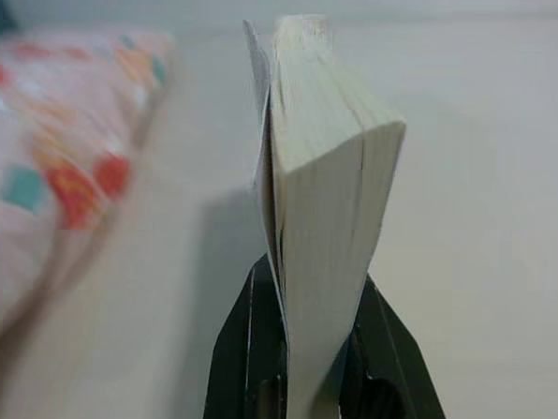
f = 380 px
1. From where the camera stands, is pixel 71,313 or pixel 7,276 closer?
pixel 7,276
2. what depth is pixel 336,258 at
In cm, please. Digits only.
6.2
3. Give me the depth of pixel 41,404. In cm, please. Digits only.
23.4
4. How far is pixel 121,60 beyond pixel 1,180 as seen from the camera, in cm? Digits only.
23.2
